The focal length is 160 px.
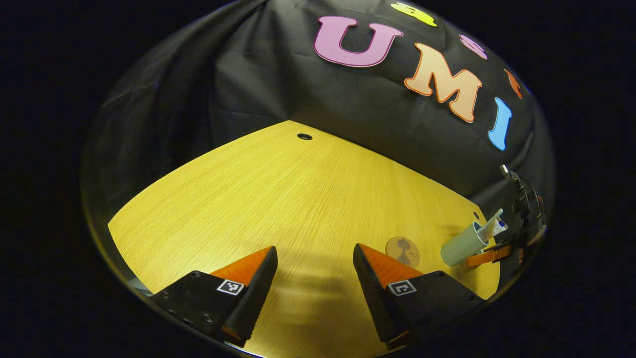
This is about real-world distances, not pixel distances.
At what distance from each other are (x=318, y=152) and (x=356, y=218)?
0.775 ft

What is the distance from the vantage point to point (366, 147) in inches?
24.12

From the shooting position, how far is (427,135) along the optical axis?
0.50 metres

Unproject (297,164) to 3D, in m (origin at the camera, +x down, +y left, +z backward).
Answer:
(-0.044, 0.045, -0.334)

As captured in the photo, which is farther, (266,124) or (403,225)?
(266,124)

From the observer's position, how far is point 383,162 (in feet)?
1.71

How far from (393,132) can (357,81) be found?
26.2cm

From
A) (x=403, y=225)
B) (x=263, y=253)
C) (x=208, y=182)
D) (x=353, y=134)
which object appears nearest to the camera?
(x=263, y=253)

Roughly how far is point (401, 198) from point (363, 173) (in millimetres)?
120

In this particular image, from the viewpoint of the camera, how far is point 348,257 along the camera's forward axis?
182mm

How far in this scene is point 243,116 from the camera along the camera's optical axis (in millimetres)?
568

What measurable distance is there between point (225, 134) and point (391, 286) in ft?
2.57

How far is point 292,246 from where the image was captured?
175 mm

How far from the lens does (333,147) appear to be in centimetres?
48.6

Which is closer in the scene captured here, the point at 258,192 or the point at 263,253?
the point at 263,253

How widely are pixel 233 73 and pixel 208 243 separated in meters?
0.69

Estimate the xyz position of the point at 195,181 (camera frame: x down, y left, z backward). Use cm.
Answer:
(-0.2, 19.9, -20.1)

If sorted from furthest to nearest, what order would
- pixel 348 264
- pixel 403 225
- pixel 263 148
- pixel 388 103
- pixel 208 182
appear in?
pixel 388 103 > pixel 263 148 > pixel 403 225 > pixel 208 182 > pixel 348 264

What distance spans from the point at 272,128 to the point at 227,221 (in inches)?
16.17

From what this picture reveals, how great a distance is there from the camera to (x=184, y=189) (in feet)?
0.59

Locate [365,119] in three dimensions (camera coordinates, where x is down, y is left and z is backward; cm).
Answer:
(-27.1, -17.7, -54.0)

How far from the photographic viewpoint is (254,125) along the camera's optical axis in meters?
0.60
